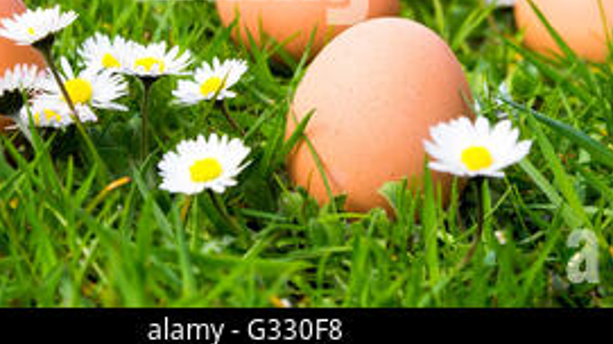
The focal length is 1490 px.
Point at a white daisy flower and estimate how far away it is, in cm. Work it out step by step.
Position in the image: (473, 148)
Edge pixels: (424, 148), (530, 145)
Size in the image = √((530 - 424)² + (148 - 145)²) = 106 px
Real size ≈ 2.4 cm
Depth = focal length · real size / size in the image = 1490 · 2.4 / 106 = 33.7 cm
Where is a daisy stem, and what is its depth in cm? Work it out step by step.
Position in the image: (75, 116)
Edge pixels: (46, 50), (107, 175)
Size in the image = √((107 - 46)² + (175 - 50)²) = 139 px
Real size ≈ 3.3 cm
Depth = focal length · real size / size in the image = 1490 · 3.3 / 139 = 35.4 cm
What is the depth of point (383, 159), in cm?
35.5
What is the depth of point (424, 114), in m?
0.354
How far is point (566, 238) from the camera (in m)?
0.353
